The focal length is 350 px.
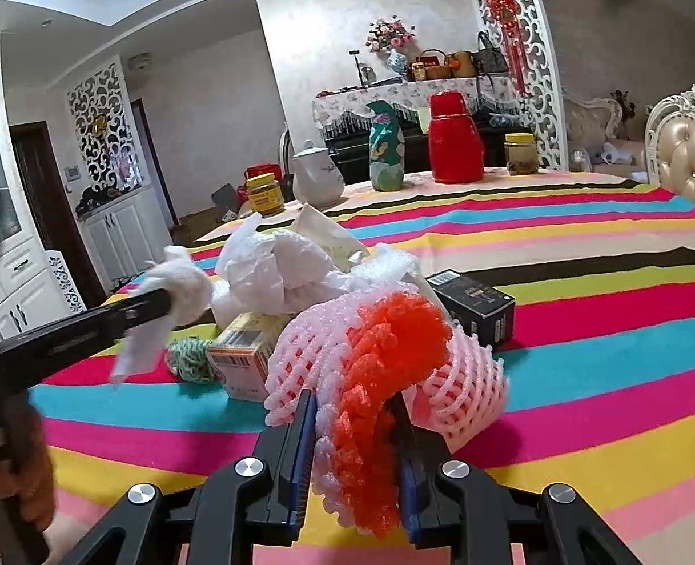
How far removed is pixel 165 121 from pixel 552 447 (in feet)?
15.28

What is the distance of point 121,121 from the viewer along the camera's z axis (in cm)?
280.3

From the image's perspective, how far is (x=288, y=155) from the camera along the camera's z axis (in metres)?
2.83

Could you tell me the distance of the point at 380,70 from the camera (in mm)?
2453

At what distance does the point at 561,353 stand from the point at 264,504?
259mm

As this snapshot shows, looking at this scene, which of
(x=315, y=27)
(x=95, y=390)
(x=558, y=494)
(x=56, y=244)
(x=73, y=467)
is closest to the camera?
(x=558, y=494)

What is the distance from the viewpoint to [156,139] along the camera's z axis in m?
3.73

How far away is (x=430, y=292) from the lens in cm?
27.0

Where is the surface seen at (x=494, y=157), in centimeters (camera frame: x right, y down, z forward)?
(110.6, -96.9, 239.0)

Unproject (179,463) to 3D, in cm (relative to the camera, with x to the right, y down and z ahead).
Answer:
(-13.0, 13.5, 22.0)

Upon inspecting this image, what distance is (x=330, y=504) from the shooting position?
9.8cm

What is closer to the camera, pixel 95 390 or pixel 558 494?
pixel 558 494

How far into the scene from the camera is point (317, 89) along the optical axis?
2526 millimetres

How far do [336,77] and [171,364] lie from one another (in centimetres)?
277.5

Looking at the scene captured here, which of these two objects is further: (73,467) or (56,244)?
(56,244)

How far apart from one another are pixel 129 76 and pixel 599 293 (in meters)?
4.50

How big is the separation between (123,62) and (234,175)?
197.3cm

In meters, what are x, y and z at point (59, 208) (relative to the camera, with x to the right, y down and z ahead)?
(-2.871, -0.824, 2.598)

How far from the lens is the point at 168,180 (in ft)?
13.01

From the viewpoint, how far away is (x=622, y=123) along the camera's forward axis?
93.43 inches

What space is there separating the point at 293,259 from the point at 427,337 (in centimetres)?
19.6

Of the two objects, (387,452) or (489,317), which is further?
(489,317)

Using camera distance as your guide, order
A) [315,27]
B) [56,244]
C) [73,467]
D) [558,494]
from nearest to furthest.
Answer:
1. [558,494]
2. [73,467]
3. [315,27]
4. [56,244]
